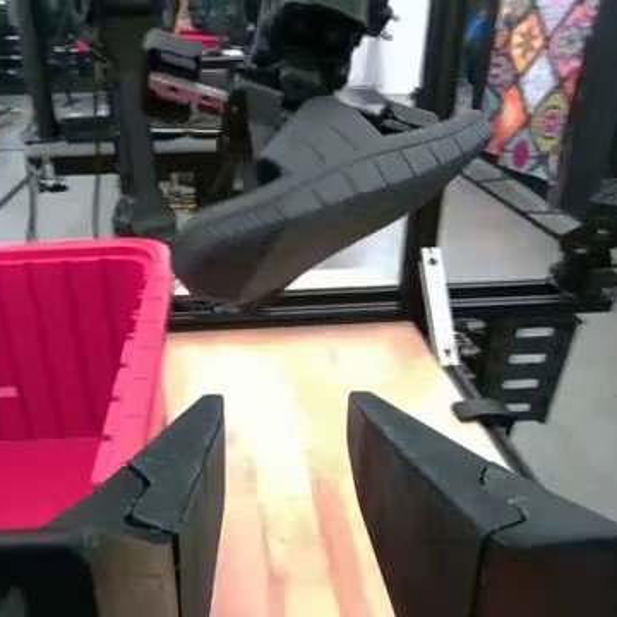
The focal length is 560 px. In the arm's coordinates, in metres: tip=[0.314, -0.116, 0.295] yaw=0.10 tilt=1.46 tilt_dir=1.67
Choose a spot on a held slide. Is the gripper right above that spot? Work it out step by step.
Held slide: pixel (333, 189)
Where the gripper would land: below the image
Gap right in the image ≈ 0.037 m
Gap up in the image ≈ 0.181 m
Image right, in the arm's axes = (cos(yaw), sin(yaw)) = (cos(0.10), sin(0.10)) = (0.995, 0.100)
Image up, in the arm's axes = (-sin(yaw), cos(yaw)) = (-0.100, 0.995)
Move = gap right × image right + gap up × image up = 0.037 × (0.995, 0.100) + 0.181 × (-0.100, 0.995) = (0.019, 0.184) m
Target = tip + move = (0.314, -0.116) + (0.019, 0.184) = (0.333, 0.068) m
Length of the move = √(0.019² + 0.184²) = 0.185 m
Lined up (within 0.02 m)? 0.185 ≥ 0.02, so no
